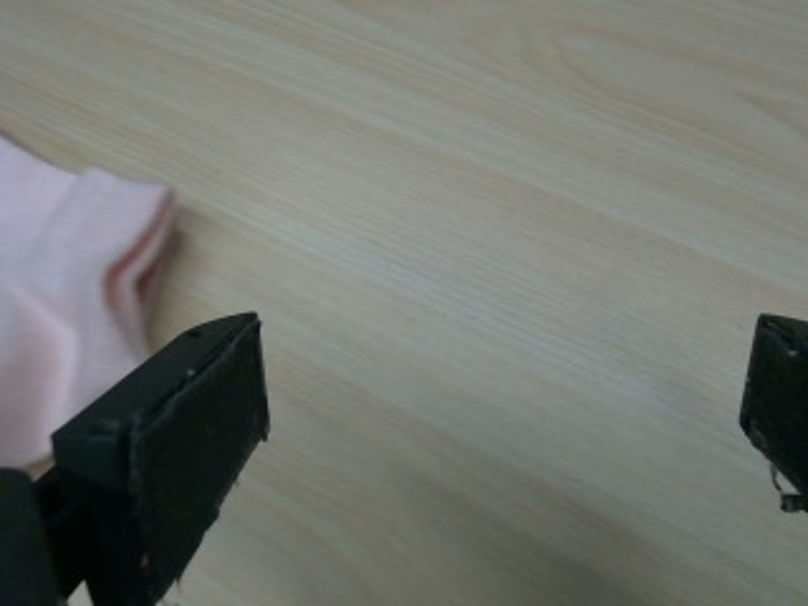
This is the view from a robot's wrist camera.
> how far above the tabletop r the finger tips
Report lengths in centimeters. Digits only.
3.6
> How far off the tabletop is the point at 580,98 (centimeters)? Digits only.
0.0
